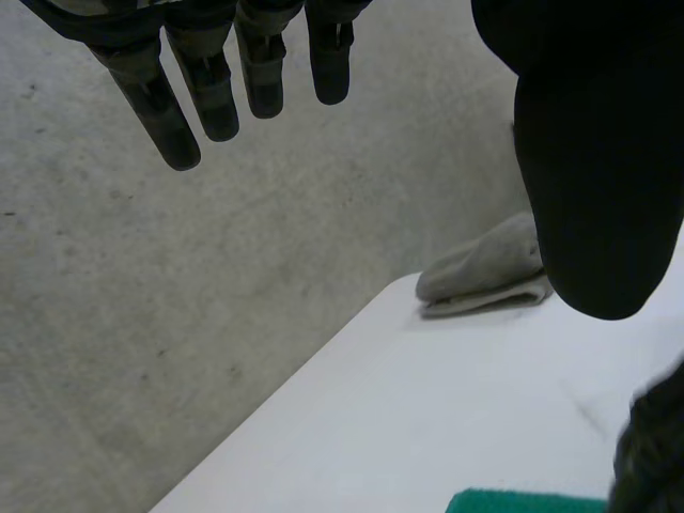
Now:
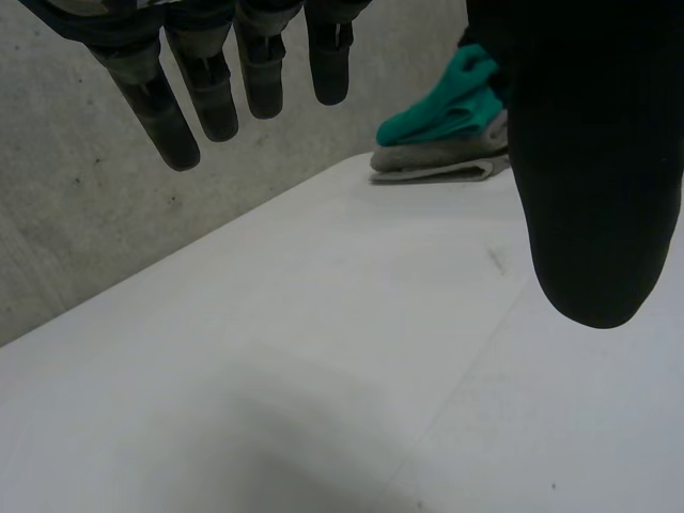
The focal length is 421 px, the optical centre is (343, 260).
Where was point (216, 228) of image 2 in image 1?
[276, 388]
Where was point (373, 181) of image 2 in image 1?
[423, 316]
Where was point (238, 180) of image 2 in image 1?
[290, 334]
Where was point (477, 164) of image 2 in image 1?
[527, 289]
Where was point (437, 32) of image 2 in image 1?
[445, 146]
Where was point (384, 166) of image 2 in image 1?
[430, 296]
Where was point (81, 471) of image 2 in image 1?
out of view
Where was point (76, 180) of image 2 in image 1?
[144, 376]
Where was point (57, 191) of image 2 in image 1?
[127, 392]
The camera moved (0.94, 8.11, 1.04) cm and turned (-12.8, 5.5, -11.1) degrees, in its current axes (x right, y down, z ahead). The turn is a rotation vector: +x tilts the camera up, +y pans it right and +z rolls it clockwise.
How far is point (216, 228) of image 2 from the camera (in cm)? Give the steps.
In image 1: (276, 388)
Lens distortion: small
Without the rotation = (276, 388) rotated by (12.8, -5.5, 11.1) degrees = (223, 274)
Shift in y = 274 − 228 = 46 px
Pixels from centre = 274 − 260 = 14 px
Depth = (focal length × move down − pixels from centre × move ahead) / shift = (421 × 8.11 − 14 × 1.04) / 46 = (3414.31 − 14.56) / 46 = 3399.75 / 46 = 73.9 cm
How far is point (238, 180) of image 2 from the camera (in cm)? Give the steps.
In image 1: (290, 334)
Lens distortion: small
Without the rotation = (290, 334) rotated by (12.8, -5.5, 11.1) degrees = (245, 225)
Shift in y = 225 − 180 = 45 px
Pixels from centre = 225 − 260 = -35 px
Depth = (focal length × move down − pixels from centre × move ahead) / shift = (421 × 8.11 − (-35) × 1.04) / 45 = (3414.31 − (-36.4)) / 45 = 3450.71 / 45 = 76.7 cm
